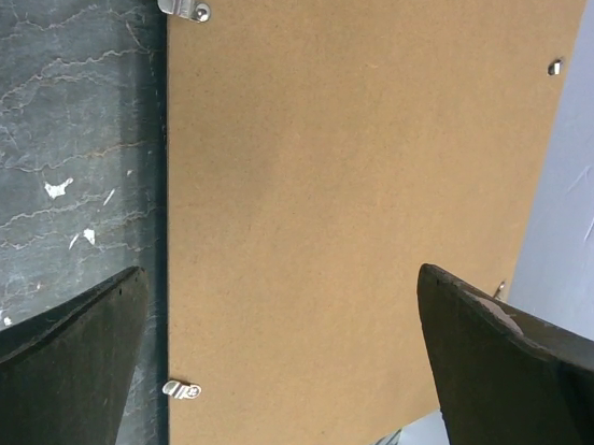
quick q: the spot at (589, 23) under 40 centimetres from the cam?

no

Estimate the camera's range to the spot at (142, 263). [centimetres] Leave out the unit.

21.2

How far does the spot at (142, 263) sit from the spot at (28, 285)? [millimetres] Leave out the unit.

52

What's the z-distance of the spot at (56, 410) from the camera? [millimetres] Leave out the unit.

89

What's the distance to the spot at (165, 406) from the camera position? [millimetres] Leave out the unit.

254

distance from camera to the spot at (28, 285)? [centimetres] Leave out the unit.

16.9

